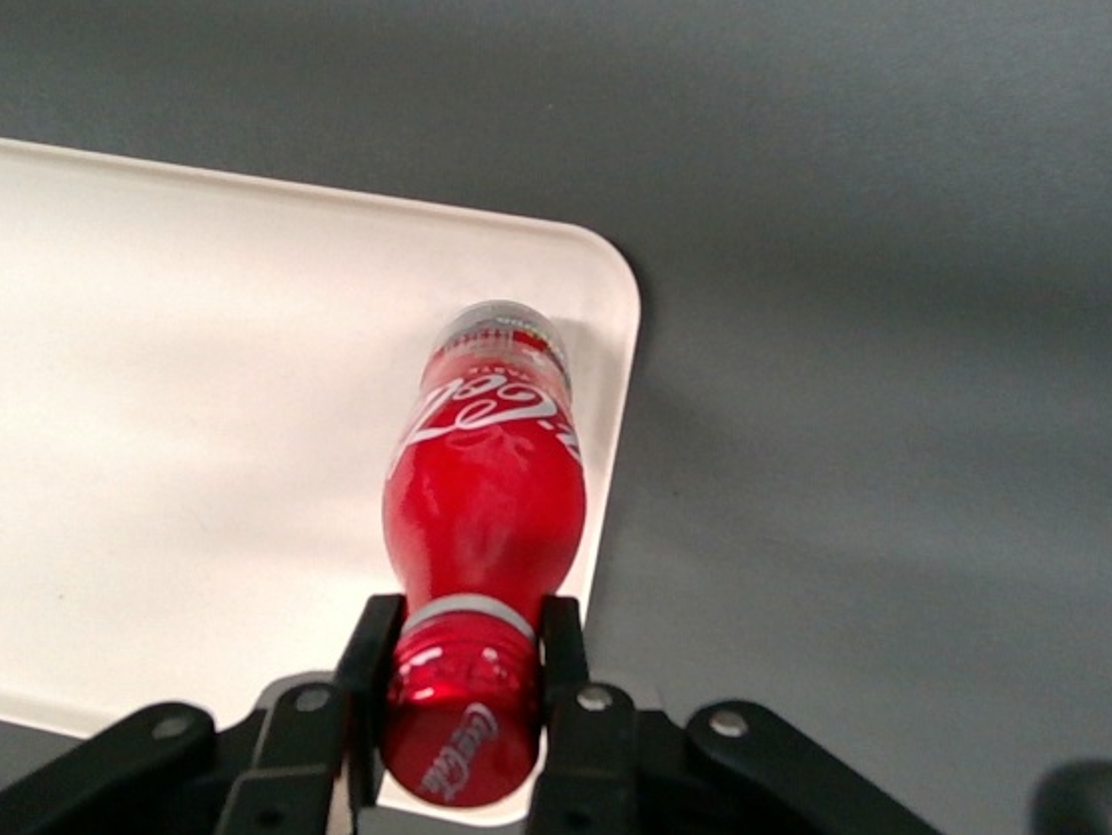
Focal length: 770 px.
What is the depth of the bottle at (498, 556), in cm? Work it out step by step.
Actual span ≈ 4.4 cm
Opposite edges: (390, 556), (575, 556)
Span in the image = 575 − 390 = 185 px
Depth = focal length × actual span / span in the image = 770 × 4.4 / 185 = 18.3 cm
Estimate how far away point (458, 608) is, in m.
0.138
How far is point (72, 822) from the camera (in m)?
0.086
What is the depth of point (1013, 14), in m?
0.292
